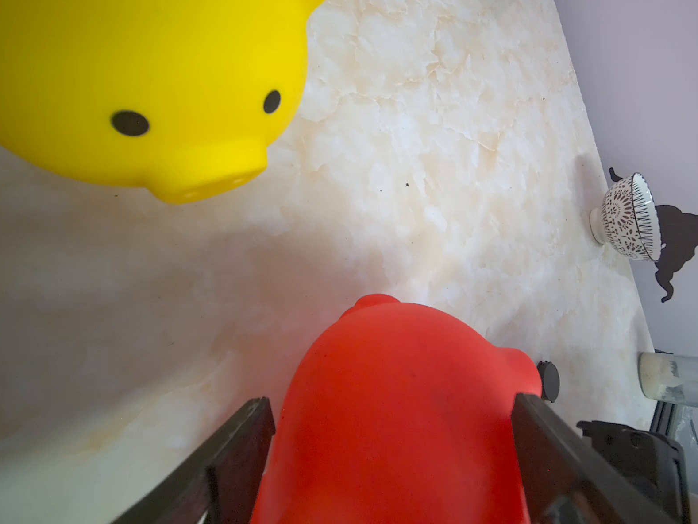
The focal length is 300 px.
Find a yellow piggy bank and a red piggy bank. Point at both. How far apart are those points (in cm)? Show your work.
Yellow piggy bank: at (129, 89), depth ~ 6.7 cm
Red piggy bank: at (394, 440), depth ~ 8.1 cm
Difference across the image ~ 10.3 cm
Depth difference = 8.1 - 6.7 = 1.4 cm
Straight-line distance = sqrt(difference across the image**2 + depth difference**2) = sqrt(10.3**2 + 1.4**2) = 10.4 cm
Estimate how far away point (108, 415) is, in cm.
11.2
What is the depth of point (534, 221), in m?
0.333
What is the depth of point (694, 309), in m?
0.540
